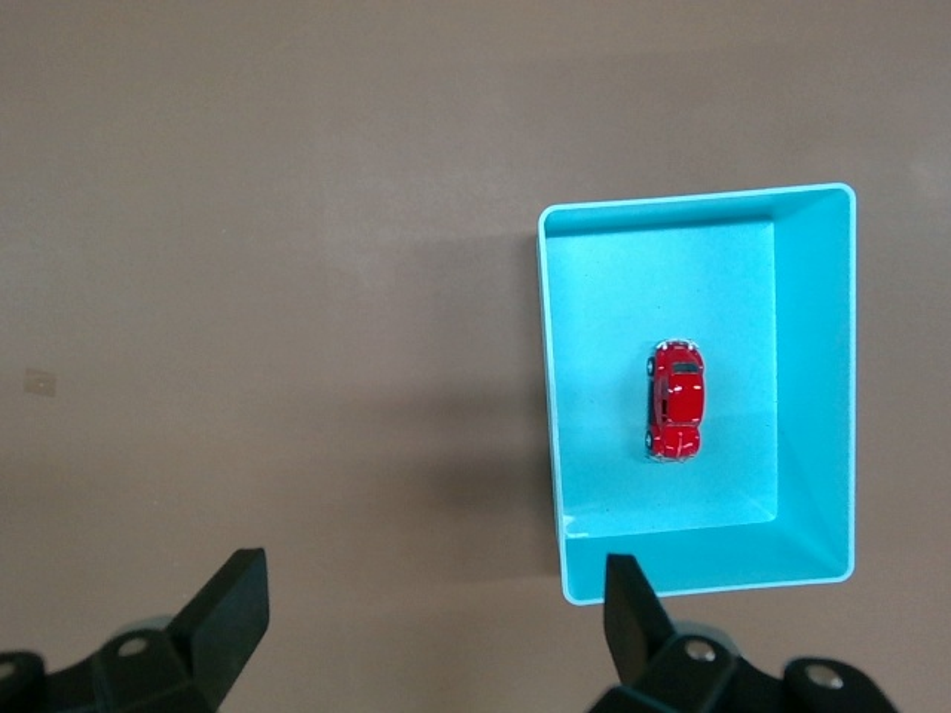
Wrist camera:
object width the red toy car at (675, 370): 4.6cm
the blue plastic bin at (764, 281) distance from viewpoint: 53.5cm
